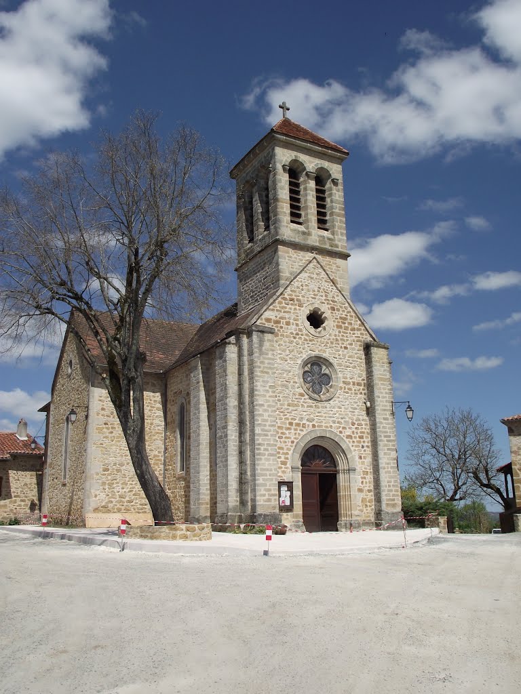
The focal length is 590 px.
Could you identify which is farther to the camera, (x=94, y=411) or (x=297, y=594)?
(x=94, y=411)

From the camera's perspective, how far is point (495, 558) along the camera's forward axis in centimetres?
1120

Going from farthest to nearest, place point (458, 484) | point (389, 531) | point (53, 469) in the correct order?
point (458, 484), point (53, 469), point (389, 531)

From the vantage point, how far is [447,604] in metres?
6.80

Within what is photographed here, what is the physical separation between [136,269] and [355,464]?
29.7 ft

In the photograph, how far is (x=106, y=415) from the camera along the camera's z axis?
21406 mm

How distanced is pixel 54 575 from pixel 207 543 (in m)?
4.37

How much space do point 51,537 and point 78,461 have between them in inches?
213

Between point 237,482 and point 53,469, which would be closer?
point 237,482

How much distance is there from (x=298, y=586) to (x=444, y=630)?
2.32 meters

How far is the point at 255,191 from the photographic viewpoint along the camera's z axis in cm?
2208

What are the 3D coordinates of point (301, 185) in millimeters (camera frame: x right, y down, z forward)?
(1470, -5796, 21234)

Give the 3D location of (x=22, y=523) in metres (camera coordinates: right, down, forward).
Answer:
(-10.75, 7.97, 26.73)

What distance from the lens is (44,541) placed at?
1557cm

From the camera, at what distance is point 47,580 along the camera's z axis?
834 cm

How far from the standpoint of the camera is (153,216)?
15773 millimetres

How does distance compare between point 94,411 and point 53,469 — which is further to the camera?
point 53,469

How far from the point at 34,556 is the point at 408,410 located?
12.0 meters

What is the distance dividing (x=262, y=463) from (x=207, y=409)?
3363 millimetres

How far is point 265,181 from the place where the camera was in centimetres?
2181

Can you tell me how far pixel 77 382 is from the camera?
2330 centimetres

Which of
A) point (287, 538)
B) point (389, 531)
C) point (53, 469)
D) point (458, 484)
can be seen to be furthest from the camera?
point (458, 484)

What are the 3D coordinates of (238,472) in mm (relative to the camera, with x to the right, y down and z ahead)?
(-637, 3616, 17125)
